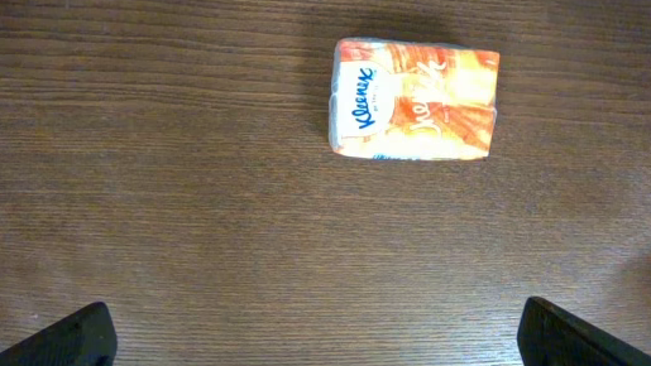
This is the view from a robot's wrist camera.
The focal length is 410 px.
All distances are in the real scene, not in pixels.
the spot at pixel column 371, row 316 to the spot at pixel column 191, row 0 straight line = 18.8 cm
depth at the spot at pixel column 425, row 324 = 22.7 cm
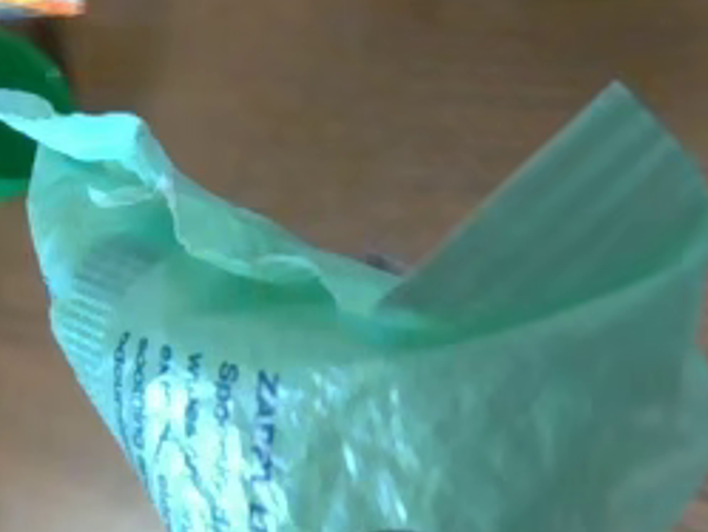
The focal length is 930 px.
the spot at pixel column 416, row 320 to the spot at pixel column 368, row 368 straight line = 0.7 cm
depth at the spot at pixel column 561, row 220 = 7.4 cm
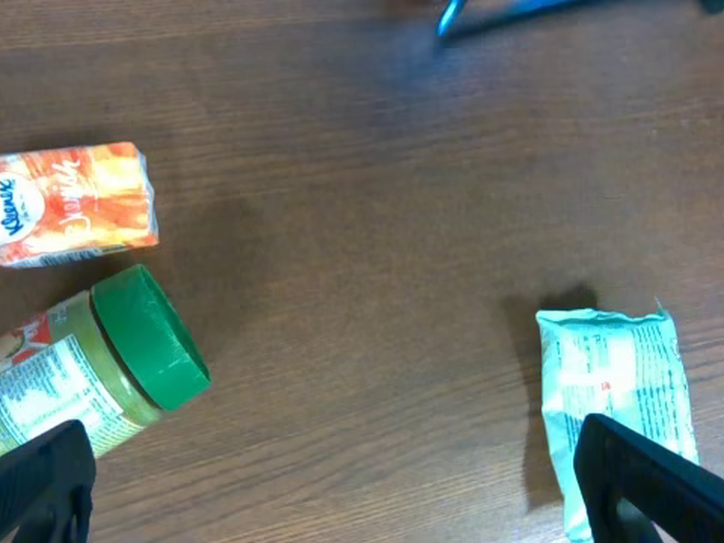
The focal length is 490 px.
the spot at pixel column 225, row 423 to the spot at pixel column 463, row 249 straight line = 16.9 cm
depth at the spot at pixel column 714, row 284 = 33.4 cm
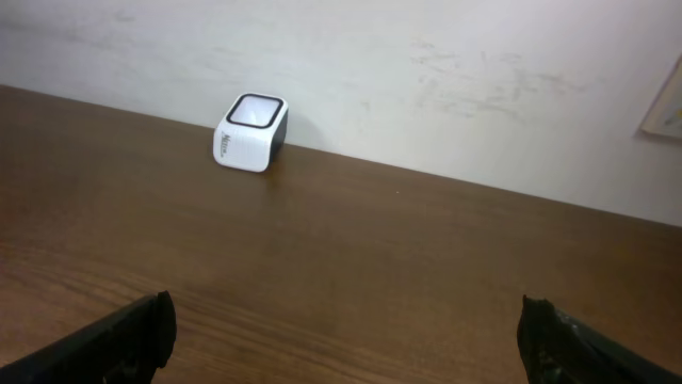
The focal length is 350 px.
the spot at pixel column 559, row 351 to the spot at pixel column 330, row 145 straight line = 57.6 cm
depth at the spot at pixel column 331, row 111 = 60.6 cm
